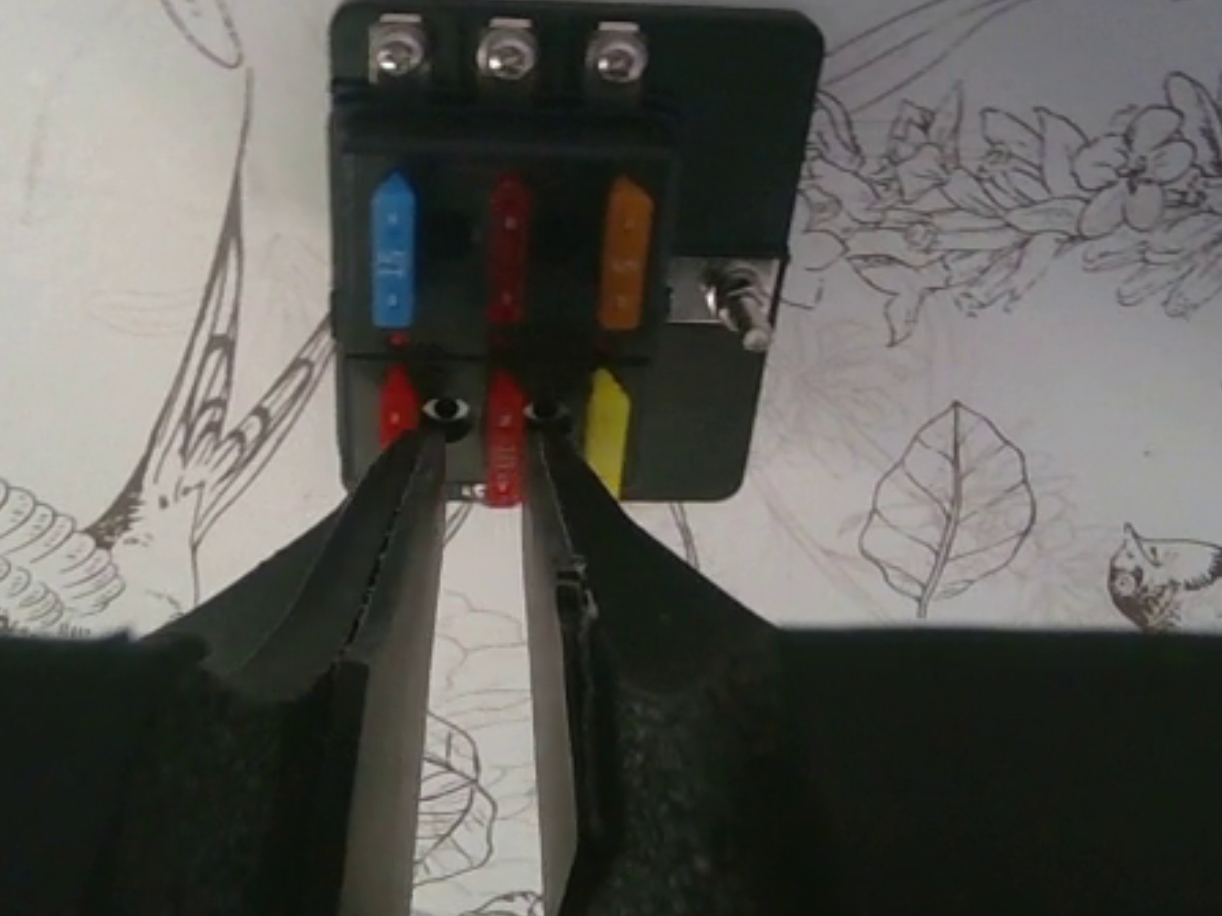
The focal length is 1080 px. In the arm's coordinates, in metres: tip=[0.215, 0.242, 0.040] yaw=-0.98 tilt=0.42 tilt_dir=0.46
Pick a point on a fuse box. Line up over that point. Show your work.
Fuse box: pixel (564, 176)
Spot straight below the gripper: (455, 422)
Gap right in the picture ~ 0.015 m
Gap up in the picture ~ 0.037 m
Picture right, in the arm's axes = (cos(yaw), sin(yaw)) = (cos(-0.98), sin(-0.98)) = (0.557, -0.830)
Picture up, in the arm's axes = (-sin(yaw), cos(yaw)) = (0.830, 0.557)
Move = gap right * picture right + gap up * picture up = 0.015 * (0.557, -0.830) + 0.037 * (0.830, 0.557) = (0.039, 0.008) m
Goal = tip + move = (0.215, 0.242) + (0.039, 0.008) = (0.254, 0.250) m
Distance to move = sqrt(0.039**2 + 0.008**2) = 0.040 m
Lined up already (within 0.02 m)? 0.040 >= 0.02, so no
